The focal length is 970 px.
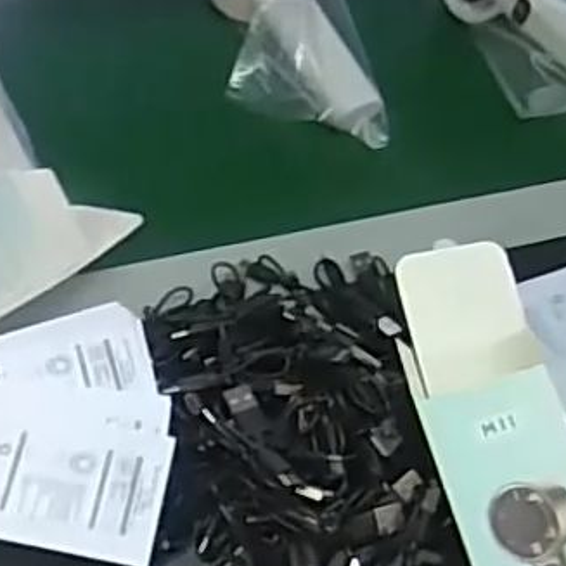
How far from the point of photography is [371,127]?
0.587 meters

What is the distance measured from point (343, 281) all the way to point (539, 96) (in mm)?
210

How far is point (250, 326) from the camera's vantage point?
1.522 ft

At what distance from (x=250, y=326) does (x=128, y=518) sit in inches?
4.55

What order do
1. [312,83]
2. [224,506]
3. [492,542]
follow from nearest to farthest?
[492,542], [224,506], [312,83]

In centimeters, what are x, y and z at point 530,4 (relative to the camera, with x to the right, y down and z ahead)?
(16.3, -18.3, 63.6)

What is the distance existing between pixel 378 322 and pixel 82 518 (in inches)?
7.20

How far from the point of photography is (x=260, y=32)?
0.591 m

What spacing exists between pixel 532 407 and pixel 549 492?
0.109 ft

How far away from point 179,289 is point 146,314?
0.021 m

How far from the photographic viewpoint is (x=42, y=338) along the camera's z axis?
1.381 ft

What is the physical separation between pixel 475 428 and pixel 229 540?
0.119 meters

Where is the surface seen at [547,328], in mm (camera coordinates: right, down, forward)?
(138, 23, 502)

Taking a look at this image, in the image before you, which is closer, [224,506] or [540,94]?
[224,506]

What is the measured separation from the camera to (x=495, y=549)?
0.364 metres

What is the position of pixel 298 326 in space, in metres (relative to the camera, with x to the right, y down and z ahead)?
(0.008, 0.021, 0.467)

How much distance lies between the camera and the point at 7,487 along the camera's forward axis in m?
0.385

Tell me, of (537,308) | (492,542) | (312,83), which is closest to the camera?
(492,542)

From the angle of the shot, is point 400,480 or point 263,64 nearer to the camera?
point 400,480

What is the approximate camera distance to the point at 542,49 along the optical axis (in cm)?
63.9

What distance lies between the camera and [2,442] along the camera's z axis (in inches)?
15.47

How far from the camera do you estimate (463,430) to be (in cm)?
37.7
